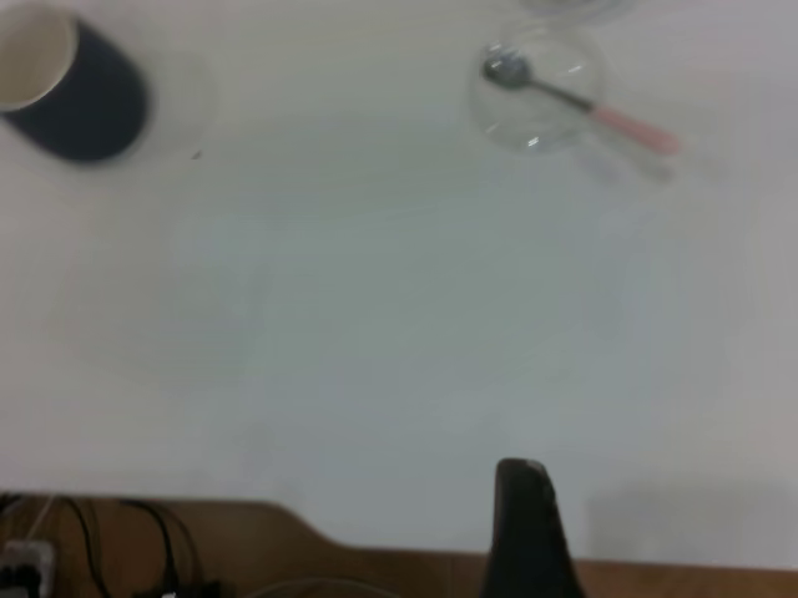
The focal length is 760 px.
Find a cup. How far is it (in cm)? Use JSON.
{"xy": [72, 94], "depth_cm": 48.1}
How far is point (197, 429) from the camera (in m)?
0.50
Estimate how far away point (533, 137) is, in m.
0.49
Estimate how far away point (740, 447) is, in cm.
42.9
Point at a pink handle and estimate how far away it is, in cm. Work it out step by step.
Position in the image: (657, 140)
Endpoints: (595, 109), (679, 151)
Apparent size = √((679 - 595)² + (151 - 109)²) = 94 px
True size ≈ 5.7 cm
Distance = focal length × true size / apparent size = 760 × 5.7 / 94 = 46.1 cm
